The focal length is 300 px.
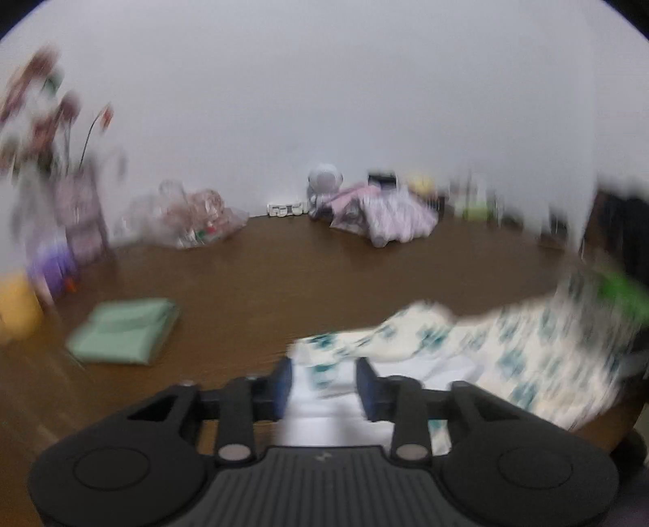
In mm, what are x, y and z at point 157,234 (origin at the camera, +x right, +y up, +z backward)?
(-371, 126, -582)

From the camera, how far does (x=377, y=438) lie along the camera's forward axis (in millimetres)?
214

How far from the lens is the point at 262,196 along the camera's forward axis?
762 mm

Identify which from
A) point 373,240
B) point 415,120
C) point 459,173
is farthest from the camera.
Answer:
point 459,173

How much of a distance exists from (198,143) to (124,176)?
23.3cm

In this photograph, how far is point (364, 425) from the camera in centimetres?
22.6

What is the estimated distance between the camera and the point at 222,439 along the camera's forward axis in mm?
62

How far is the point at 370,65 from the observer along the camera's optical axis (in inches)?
24.88

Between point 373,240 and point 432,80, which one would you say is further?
point 432,80

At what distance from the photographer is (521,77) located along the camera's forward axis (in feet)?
2.221

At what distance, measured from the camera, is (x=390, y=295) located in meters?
0.409

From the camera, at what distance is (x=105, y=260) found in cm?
56.9

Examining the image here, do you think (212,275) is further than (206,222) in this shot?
No

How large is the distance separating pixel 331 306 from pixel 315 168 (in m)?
0.481

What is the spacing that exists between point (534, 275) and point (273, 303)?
461 millimetres

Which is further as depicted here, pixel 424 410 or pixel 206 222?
pixel 206 222

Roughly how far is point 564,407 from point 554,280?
0.329 metres

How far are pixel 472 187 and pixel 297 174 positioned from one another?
49.5cm

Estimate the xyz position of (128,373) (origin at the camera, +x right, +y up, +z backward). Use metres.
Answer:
(-0.219, -0.092, -0.274)

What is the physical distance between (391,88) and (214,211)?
574mm

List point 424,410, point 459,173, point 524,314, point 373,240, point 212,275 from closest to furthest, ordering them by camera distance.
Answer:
point 424,410 < point 524,314 < point 212,275 < point 373,240 < point 459,173

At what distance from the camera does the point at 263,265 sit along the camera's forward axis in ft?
1.649

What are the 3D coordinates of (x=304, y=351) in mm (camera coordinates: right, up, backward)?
(-20, -58, -284)
